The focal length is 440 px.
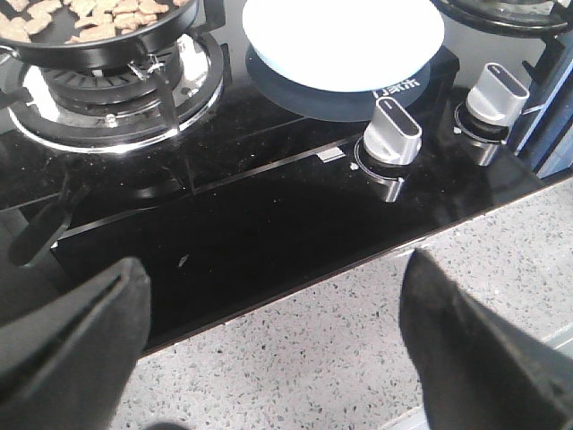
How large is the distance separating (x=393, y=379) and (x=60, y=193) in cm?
24.9

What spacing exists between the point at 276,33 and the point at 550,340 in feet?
1.047

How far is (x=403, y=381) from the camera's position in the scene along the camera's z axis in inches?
9.41

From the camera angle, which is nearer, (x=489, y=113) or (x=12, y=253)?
(x=12, y=253)

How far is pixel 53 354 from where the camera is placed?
0.068 metres

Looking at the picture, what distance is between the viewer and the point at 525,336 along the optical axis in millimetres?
75

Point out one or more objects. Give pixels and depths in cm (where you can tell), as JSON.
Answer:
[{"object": "black glass hob", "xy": [224, 215]}, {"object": "speckled counter", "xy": [340, 357], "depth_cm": 24.6}]

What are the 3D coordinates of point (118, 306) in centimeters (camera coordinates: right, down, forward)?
(-3.4, 2.2, 8.8)

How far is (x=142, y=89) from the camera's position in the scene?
1.109 ft

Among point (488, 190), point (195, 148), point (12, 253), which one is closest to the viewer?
point (12, 253)

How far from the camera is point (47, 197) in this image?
0.307 meters

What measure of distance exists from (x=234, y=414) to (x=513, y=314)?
169mm

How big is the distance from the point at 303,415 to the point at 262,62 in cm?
29.7

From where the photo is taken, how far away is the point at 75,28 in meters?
0.319

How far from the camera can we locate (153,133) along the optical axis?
0.334 metres

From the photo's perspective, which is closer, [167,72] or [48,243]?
[48,243]

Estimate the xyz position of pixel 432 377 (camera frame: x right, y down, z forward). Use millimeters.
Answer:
(31, 38, 93)

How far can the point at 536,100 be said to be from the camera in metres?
0.372
